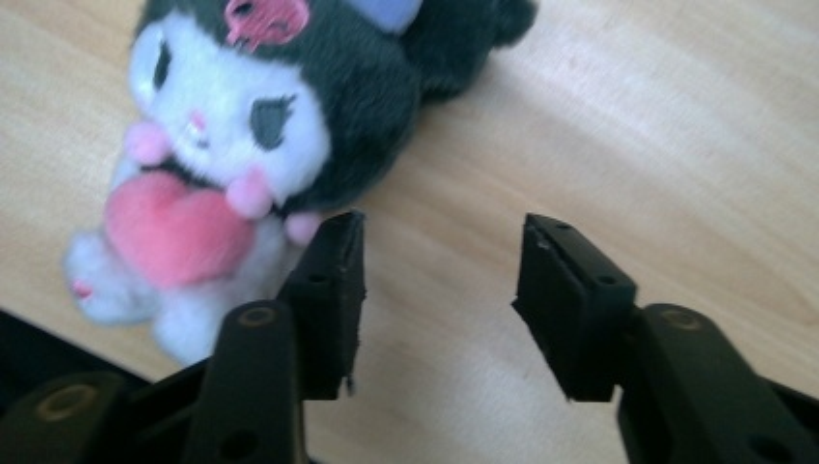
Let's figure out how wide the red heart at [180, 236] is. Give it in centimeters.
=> 2.8 centimeters
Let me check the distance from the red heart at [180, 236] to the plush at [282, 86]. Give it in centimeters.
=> 3.9 centimeters
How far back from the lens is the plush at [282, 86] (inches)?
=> 3.4 inches
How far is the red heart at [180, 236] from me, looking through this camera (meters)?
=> 0.090 meters
